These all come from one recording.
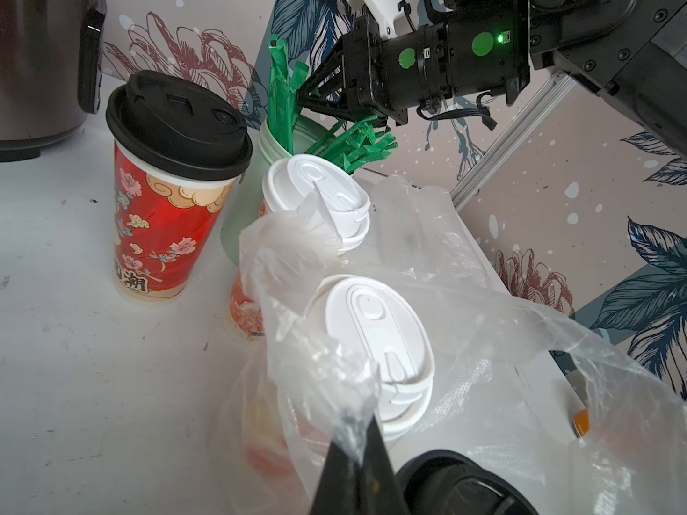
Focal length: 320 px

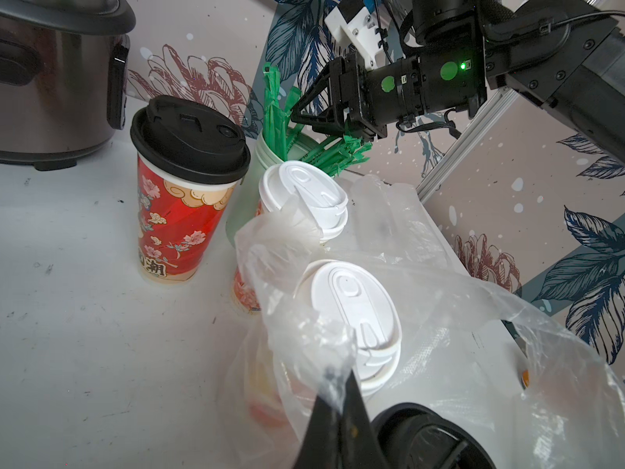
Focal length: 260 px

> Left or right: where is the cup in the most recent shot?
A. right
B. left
B.
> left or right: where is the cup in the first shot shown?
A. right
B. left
B.
